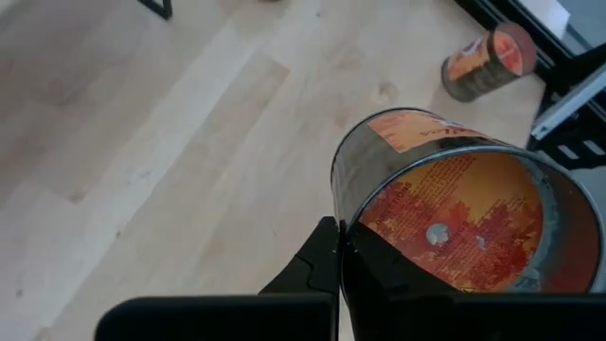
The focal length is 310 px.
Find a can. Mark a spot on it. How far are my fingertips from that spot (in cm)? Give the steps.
Where the fingertips would meet: at (333, 227), depth ≈ 11.0 cm
Can: at (497, 60), depth ≈ 37.7 cm
Ahead = object depth - fingertip depth = 37.7 - 11.0 = 26.7 cm
Right of the fingertips ≈ 22.9 cm
Down from the fingertips ≈ -16.0 cm
Total distance = √(ahead² + right² + down²) = √(26.7² + 22.9² + (-16.0)²) = 38.6 cm
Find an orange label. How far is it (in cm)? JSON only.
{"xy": [455, 213], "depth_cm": 12.3}
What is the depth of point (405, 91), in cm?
43.0
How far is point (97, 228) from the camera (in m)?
0.287
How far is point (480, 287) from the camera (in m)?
0.122
